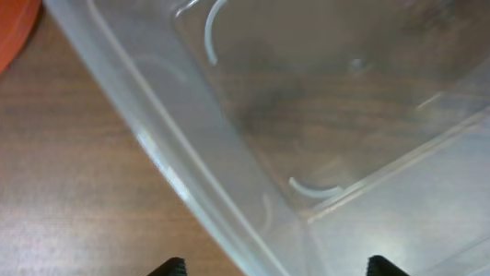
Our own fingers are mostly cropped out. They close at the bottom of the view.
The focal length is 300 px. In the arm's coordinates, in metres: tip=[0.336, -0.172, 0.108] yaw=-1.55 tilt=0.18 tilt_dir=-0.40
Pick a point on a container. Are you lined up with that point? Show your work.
Container: pixel (350, 125)
Spot straight below the gripper: (265, 166)
Error right in the image ≈ 0.059 m
Error up in the image ≈ 0.029 m
Image right, in the arm's axes = (cos(yaw), sin(yaw)) = (cos(-1.55), sin(-1.55)) = (0.021, -1.000)
Image up, in the arm's axes = (-sin(yaw), cos(yaw)) = (1.000, 0.021)
Move = error right · image right + error up · image up = 0.059 · (0.021, -1.000) + 0.029 · (1.000, 0.021) = (0.030, -0.058) m
Target = tip + move = (0.336, -0.172) + (0.030, -0.058) = (0.366, -0.230) m
Distance to move = √(0.030² + (-0.058)²) = 0.065 m
Lined up (within 0.02 m)? 0.065 ≥ 0.02, so no
